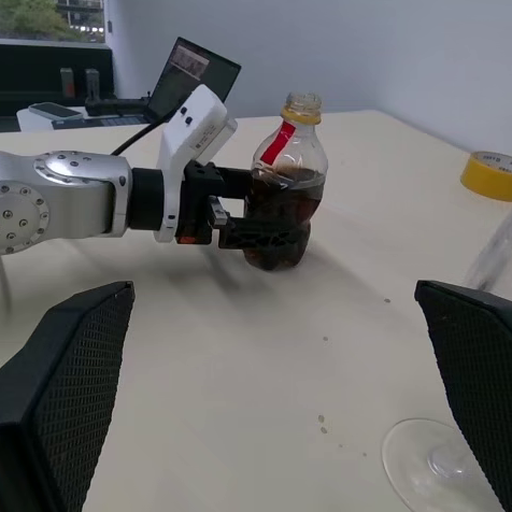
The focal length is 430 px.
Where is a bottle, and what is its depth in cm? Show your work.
Position in the image: (288, 162)
Edges: (270, 270), (303, 94)
Span in the image = √((303 - 270)² + (270 - 94)²) = 179 px
True span ≈ 14.8 cm
Distance = focal length × true span / span in the image = 430 × 14.8 / 179 = 35.6 cm
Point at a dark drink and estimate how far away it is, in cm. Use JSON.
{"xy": [286, 195], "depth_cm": 33.6}
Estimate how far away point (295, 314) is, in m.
0.339
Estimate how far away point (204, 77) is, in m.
0.914
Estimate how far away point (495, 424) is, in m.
0.074
